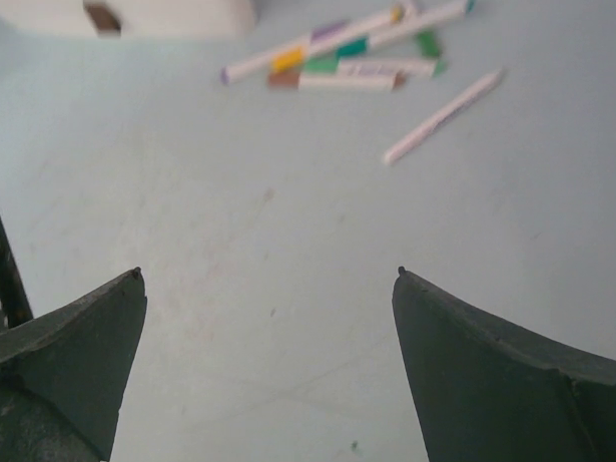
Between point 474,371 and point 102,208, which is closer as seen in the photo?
point 474,371

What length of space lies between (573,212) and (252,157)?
0.937ft

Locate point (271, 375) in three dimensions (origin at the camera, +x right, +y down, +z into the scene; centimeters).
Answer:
(-3.4, 13.2, 39.4)

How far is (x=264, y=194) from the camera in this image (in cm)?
40.5

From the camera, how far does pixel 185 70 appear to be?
1.370 ft

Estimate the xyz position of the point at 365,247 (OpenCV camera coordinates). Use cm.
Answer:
(5.0, 1.4, 39.6)

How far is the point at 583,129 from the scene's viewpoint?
0.391 m

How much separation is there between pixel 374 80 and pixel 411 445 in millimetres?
325

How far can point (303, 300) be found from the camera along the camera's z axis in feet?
1.301

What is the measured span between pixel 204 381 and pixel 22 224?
0.246 metres

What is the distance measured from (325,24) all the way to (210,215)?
0.212 metres

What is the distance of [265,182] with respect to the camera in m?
0.406

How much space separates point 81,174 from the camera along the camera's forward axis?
0.418 metres

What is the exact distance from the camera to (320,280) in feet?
1.302

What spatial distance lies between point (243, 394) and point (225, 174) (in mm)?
205

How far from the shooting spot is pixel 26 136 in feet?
1.393

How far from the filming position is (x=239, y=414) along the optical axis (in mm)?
394

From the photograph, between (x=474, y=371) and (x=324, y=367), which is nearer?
(x=474, y=371)

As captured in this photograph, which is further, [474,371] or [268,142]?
[268,142]

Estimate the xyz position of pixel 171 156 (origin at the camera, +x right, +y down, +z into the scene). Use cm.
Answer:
(-13.4, -7.3, 41.3)

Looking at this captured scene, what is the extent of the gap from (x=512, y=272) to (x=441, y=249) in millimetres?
62
